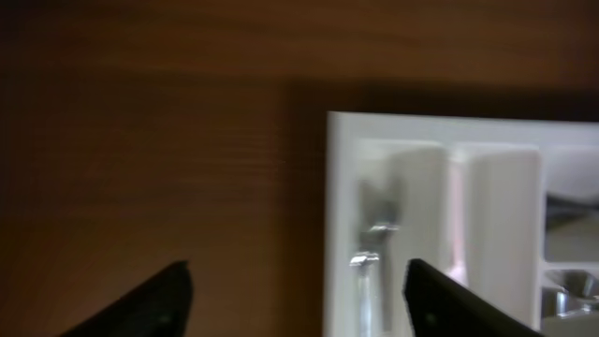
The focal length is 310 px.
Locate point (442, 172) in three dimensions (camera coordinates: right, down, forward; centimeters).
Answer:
(11.4, 0.3, 24.4)

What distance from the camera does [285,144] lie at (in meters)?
0.279

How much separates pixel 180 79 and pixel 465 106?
0.884 ft

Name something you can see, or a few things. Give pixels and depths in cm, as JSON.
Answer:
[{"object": "tray", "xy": [342, 187], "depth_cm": 23.5}]

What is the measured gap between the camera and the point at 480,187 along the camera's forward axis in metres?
0.292

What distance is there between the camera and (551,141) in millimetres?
249

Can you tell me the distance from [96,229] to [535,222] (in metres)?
0.374

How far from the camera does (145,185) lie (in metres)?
0.268

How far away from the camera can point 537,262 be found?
9.68 inches

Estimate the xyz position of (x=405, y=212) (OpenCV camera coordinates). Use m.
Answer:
(0.098, 0.040, 0.284)

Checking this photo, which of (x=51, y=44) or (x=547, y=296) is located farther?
(x=547, y=296)

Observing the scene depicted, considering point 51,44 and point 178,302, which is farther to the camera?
point 51,44

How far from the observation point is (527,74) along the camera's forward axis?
29.9cm

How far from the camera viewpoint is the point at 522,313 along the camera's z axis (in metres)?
0.256

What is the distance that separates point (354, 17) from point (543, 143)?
0.644 feet

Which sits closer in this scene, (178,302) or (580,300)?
(178,302)

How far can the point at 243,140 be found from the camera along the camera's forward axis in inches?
10.86

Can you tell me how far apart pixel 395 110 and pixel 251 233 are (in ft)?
0.580
